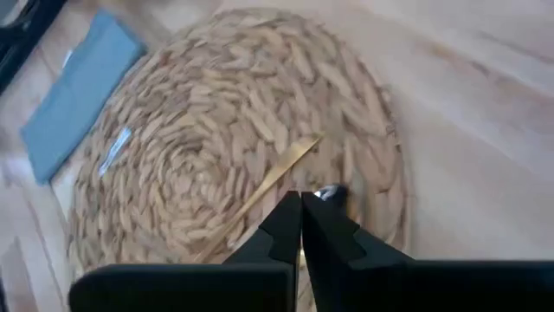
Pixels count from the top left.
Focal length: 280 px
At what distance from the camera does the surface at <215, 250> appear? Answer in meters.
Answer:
0.238 m
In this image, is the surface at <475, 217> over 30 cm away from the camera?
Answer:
no
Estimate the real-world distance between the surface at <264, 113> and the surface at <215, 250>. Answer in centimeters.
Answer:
12.4 cm
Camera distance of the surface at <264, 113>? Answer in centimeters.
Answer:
24.3 cm
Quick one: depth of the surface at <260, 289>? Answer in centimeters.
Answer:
3.5 cm
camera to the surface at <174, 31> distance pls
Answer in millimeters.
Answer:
346 mm
